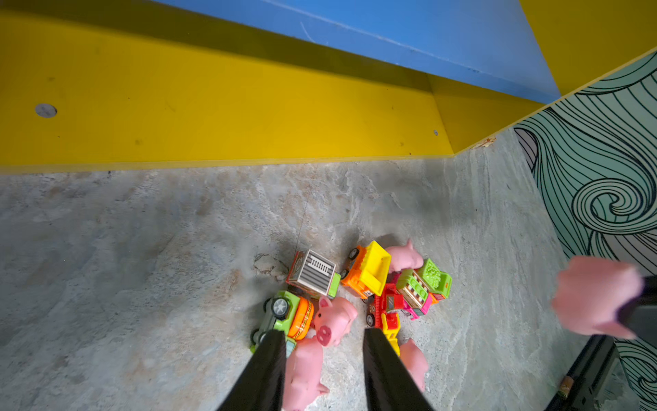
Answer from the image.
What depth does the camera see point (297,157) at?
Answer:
Around 23.5 centimeters.
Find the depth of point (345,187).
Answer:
Around 26.9 centimeters.
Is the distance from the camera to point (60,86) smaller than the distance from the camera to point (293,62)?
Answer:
Yes.
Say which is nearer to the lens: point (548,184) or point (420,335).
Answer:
Point (420,335).
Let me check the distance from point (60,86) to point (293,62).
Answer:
Around 19.6 centimeters.
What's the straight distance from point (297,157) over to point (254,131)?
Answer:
Around 4.7 centimeters.
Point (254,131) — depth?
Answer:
Around 22.0 centimeters.
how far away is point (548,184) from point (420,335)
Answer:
Around 55.6 centimeters.
